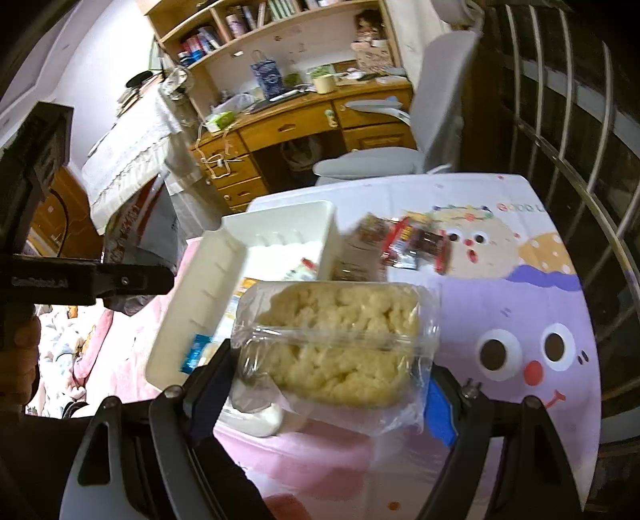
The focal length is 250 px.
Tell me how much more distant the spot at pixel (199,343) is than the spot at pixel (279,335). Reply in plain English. It's 26.4 cm deeper.
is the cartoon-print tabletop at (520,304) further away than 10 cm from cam yes
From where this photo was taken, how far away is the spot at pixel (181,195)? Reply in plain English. Roughly 125.8 cm.
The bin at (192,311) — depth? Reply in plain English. It's about 37.3 cm away.
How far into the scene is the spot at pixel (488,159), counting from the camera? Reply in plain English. Somewhere near 66.5 cm.
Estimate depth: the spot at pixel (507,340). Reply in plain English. The camera is 23.4 cm from the spot at pixel (507,340).
